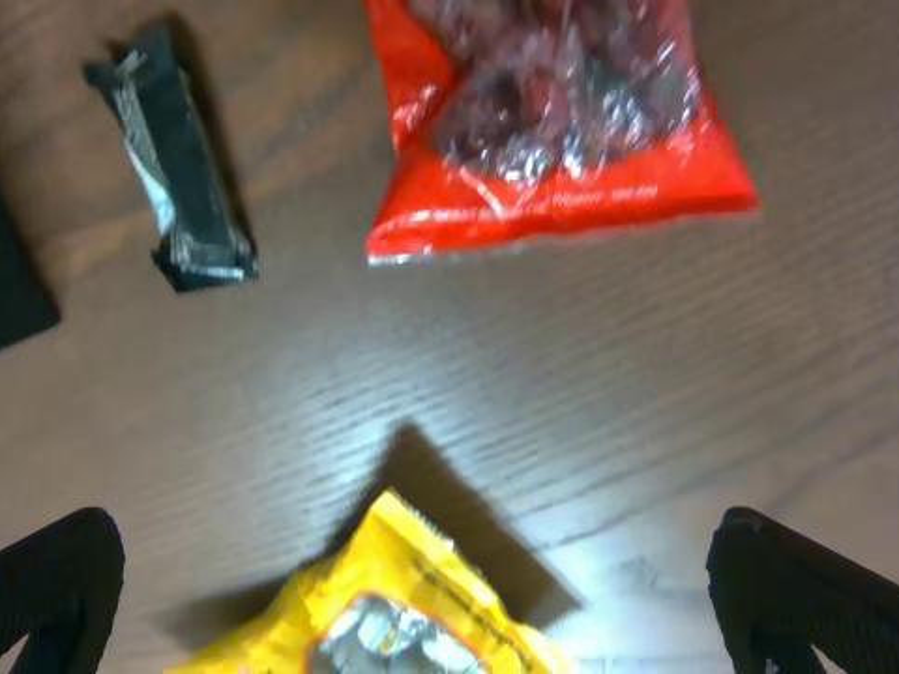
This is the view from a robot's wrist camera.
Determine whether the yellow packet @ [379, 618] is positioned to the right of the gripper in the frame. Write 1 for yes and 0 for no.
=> 0
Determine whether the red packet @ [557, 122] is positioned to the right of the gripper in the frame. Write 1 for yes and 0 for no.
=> 1
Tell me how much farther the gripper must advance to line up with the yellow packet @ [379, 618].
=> 8.6cm
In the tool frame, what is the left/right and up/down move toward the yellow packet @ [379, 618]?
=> left: 1.2cm, down: 11.5cm
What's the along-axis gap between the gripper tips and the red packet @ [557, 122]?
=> 9.7cm
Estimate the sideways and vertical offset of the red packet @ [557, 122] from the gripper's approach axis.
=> right: 3.8cm, up: 5.6cm
